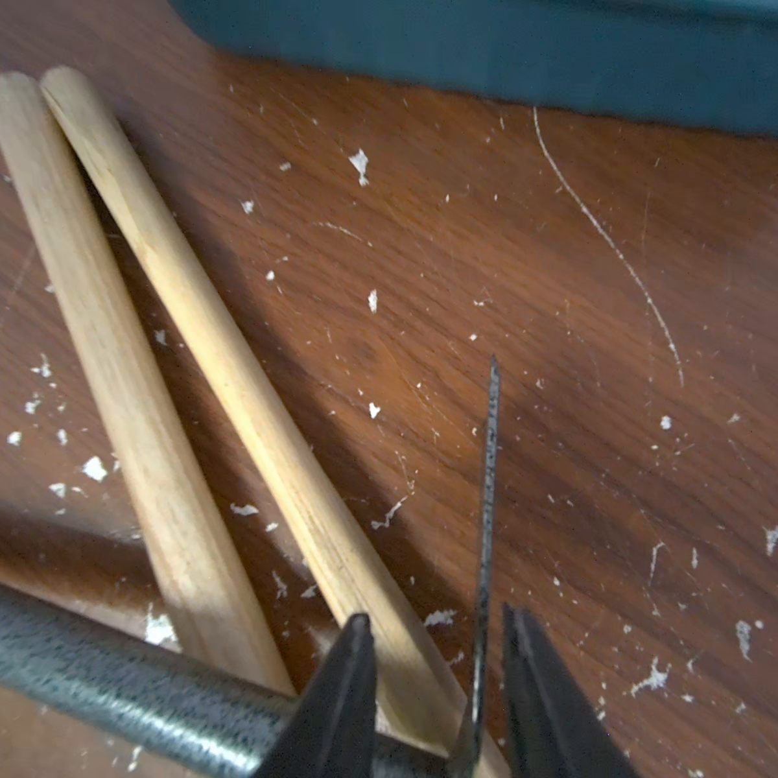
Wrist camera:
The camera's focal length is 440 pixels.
Side of the small hoe near (51, 646) with respect to the end effector: left or right?

left

How much up-down offset separates the small hoe near (51, 646) from the TCP's approach line in the tool frame?

0.029 meters down

Robot self-check: advance 0.036 meters in gripper direction; still short of the small hoe near (51, 646)?

no

